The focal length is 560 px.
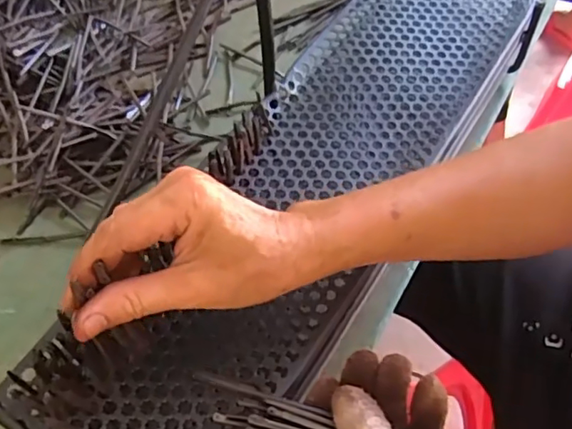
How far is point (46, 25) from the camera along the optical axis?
609mm

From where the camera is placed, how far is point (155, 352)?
0.336 metres

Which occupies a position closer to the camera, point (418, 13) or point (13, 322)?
point (13, 322)

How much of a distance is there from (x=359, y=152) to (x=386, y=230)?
0.428 feet

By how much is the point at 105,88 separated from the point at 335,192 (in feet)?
0.944

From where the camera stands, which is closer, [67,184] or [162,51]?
[67,184]

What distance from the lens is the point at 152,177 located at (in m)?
0.507

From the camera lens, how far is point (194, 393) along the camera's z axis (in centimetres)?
32.2

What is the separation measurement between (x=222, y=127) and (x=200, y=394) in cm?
29.1

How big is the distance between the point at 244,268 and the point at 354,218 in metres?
0.069

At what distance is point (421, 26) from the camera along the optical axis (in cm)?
50.6

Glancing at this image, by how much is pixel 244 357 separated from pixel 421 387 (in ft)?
0.338

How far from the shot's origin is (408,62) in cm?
47.7

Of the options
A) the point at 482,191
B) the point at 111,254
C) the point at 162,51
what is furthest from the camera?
the point at 162,51

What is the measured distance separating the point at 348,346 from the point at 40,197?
0.294 meters

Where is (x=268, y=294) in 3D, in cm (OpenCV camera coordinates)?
(-0.9, 4.2, 29.2)

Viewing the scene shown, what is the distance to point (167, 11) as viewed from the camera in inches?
25.05

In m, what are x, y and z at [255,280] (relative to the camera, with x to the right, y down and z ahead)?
(-0.015, 0.034, 0.284)

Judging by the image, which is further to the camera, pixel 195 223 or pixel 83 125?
pixel 83 125

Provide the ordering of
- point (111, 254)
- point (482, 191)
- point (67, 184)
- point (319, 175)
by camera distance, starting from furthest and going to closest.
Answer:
1. point (67, 184)
2. point (319, 175)
3. point (482, 191)
4. point (111, 254)

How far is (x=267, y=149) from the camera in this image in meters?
0.422

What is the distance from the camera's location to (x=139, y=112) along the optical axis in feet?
1.731

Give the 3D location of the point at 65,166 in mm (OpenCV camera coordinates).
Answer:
(-196, -42, 503)
